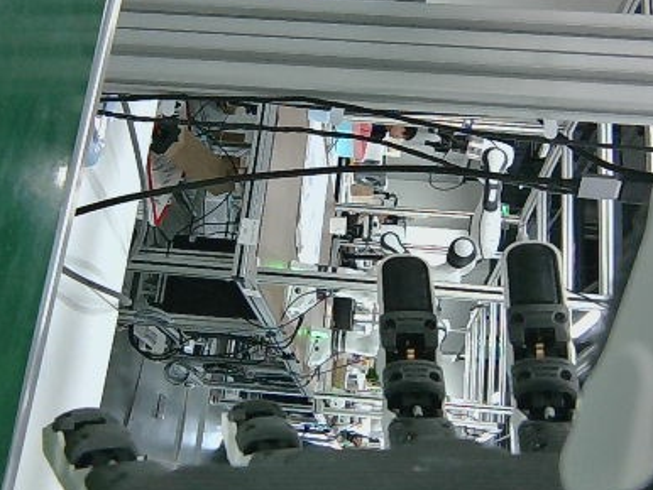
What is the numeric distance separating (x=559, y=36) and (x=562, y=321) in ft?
0.914

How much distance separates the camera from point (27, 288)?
27.8 centimetres

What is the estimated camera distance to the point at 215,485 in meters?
0.110

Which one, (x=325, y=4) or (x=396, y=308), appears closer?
(x=396, y=308)

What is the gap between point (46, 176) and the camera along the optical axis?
284 mm

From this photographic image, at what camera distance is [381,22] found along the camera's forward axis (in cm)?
48.8

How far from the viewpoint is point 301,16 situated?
0.492m

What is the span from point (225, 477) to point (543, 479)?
45 millimetres

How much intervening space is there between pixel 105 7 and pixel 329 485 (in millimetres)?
274

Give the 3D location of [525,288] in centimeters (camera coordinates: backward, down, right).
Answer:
(-26.0, 1.4, 6.6)

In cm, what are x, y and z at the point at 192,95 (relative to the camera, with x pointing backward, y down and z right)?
(-49.7, -9.5, -8.5)

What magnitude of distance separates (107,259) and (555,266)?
93.8cm

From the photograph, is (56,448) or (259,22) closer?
(56,448)

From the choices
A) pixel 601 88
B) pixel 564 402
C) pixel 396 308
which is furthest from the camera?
pixel 601 88

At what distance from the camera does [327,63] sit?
1.585ft

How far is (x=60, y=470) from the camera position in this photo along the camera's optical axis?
0.630ft

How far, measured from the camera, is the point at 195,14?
1.630 feet

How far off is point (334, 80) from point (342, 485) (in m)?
0.396

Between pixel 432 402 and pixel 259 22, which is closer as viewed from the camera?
pixel 432 402

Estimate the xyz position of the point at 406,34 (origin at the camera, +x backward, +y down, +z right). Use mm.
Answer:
(-481, -130, 49)

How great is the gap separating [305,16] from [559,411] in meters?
0.335

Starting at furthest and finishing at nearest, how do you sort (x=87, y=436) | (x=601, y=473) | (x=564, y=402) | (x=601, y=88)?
(x=601, y=88), (x=564, y=402), (x=87, y=436), (x=601, y=473)

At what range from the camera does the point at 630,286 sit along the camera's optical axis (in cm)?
10.1
